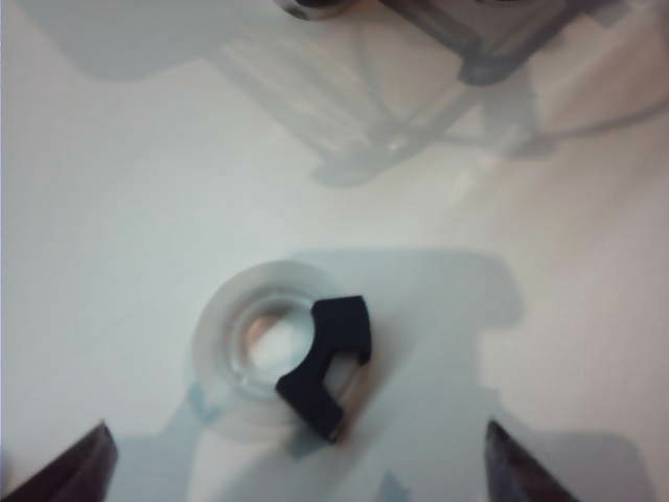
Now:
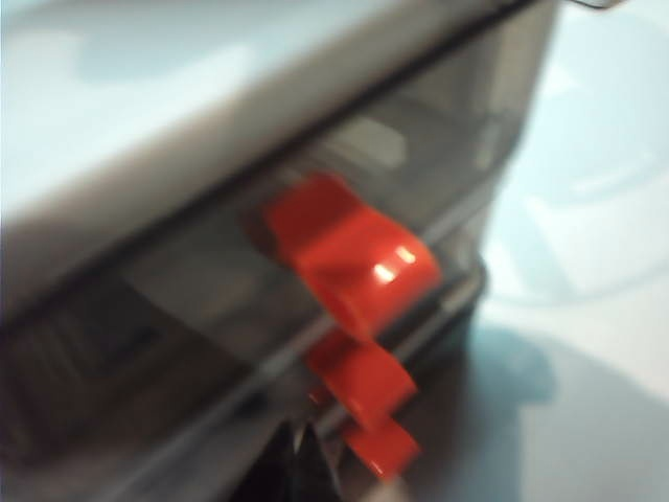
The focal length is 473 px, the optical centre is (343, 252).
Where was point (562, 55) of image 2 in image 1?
out of view
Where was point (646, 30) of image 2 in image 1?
out of view
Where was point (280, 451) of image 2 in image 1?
on the gripper
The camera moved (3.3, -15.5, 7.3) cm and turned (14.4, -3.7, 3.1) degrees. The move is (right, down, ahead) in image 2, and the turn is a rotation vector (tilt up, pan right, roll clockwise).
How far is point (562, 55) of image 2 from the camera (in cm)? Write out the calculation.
Same point in image 1: out of view, so can't triangulate
Depth ≈ 30.7 cm
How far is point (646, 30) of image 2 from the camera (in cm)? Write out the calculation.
Same point in image 1: out of view, so can't triangulate
Depth ≈ 31.4 cm
